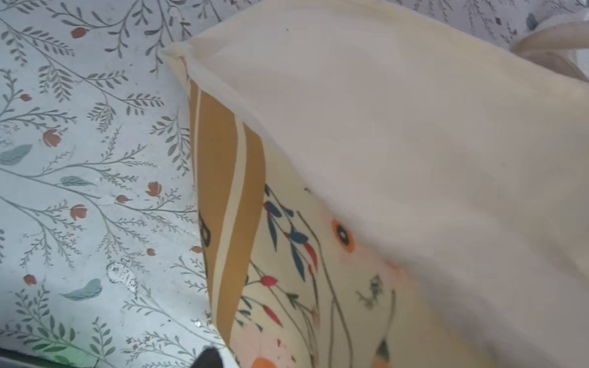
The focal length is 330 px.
| distance camera to the point at 224,187 | 22.3 cm |
| lens-to-point at 127,227 distance | 28.3 cm |
| spatial distance the point at 189,271 to the point at 16,365 | 13.5 cm |
| the point at 13,112 z-depth | 26.4 cm |
| depth to the point at 16,365 | 26.8 cm |
| camera depth of the point at 189,271 | 29.5 cm |
| line length the point at 13,112 to the point at 147,139 | 9.3 cm |
